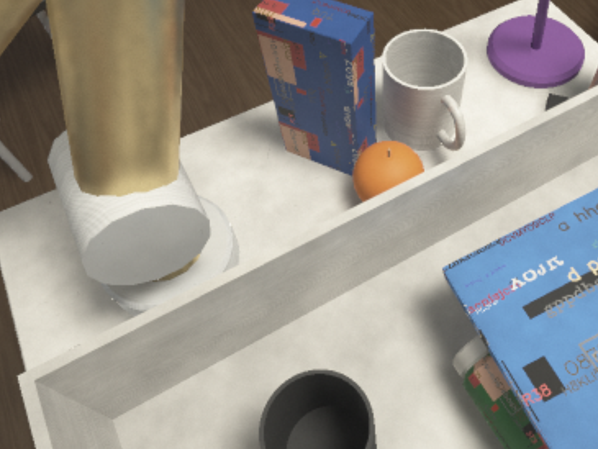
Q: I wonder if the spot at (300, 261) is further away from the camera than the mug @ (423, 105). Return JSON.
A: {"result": false}
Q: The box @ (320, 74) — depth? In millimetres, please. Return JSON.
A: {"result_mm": 465}
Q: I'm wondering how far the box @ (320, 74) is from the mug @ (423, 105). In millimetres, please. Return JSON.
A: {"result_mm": 114}
